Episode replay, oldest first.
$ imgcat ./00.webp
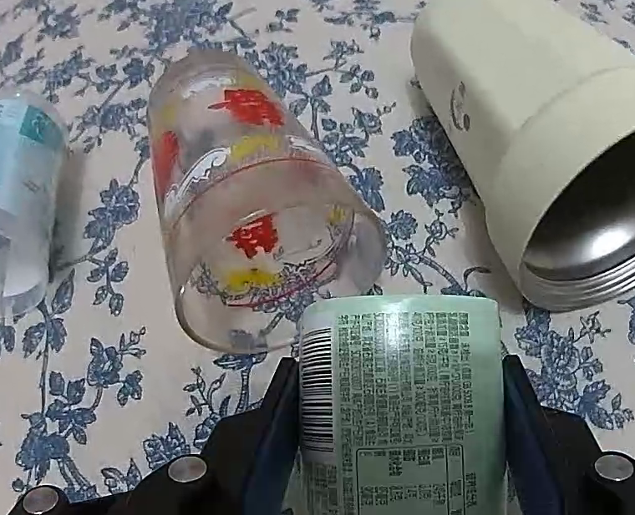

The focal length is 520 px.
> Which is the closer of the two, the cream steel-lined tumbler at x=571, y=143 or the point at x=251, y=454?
The point at x=251, y=454.
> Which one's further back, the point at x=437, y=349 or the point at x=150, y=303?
The point at x=150, y=303.
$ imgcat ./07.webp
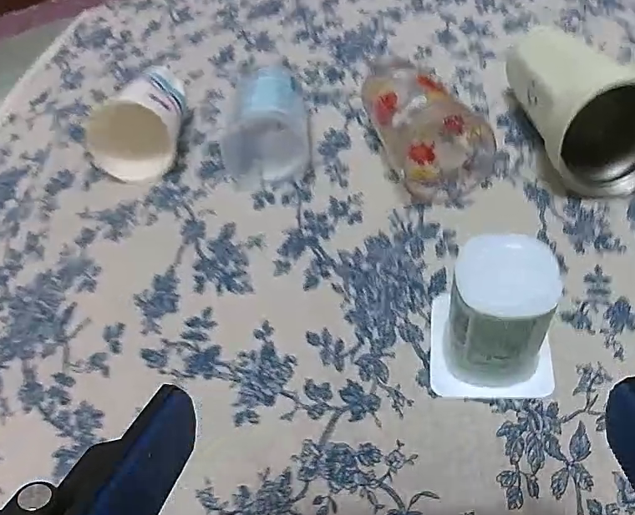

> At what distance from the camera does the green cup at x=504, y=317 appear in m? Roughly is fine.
Roughly 0.20m.
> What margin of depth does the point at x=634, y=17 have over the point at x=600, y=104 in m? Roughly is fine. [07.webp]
Roughly 0.21m.
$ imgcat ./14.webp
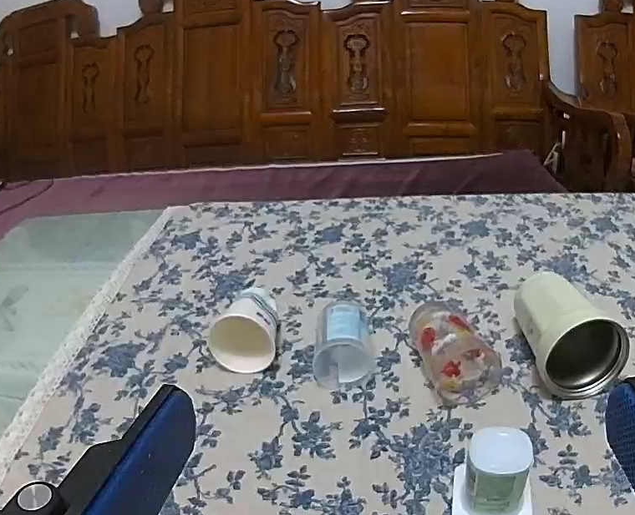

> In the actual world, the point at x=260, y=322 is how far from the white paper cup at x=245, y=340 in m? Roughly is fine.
Roughly 0.03m.
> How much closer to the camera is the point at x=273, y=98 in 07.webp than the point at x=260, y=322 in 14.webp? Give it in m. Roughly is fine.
0.18m.
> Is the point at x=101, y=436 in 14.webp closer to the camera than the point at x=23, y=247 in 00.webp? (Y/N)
N.
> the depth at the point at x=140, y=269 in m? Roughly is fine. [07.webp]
Roughly 0.32m.
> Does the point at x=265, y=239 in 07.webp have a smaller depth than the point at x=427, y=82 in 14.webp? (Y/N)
Y.
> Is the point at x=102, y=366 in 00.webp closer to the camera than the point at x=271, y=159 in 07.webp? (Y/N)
Y.
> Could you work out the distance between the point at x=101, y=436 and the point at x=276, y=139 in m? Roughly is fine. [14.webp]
Roughly 1.24m.
